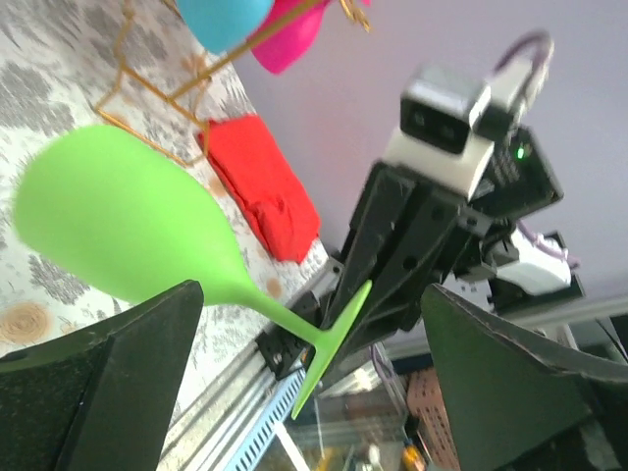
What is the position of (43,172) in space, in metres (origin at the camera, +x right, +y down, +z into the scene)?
(-0.127, -0.032, 0.176)

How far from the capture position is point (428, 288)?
0.476 ft

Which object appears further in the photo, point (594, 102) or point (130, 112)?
point (594, 102)

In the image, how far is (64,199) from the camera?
17.5cm

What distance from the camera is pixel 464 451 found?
0.108m

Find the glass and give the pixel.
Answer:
[118,226]

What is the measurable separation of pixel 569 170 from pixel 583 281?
0.784 ft

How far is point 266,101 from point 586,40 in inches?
24.40

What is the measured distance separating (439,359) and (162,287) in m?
0.127

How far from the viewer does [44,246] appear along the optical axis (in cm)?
18.4

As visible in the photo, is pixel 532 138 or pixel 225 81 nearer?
pixel 532 138

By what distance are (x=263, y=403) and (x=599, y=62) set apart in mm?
787

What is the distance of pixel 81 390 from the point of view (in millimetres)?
75

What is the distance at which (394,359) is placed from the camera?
0.996 m

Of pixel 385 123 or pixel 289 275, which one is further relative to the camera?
pixel 385 123

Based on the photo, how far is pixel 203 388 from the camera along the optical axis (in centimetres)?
49.5

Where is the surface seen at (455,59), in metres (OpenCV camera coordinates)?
(0.266, -0.346, 0.720)

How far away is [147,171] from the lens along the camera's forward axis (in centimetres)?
18.9
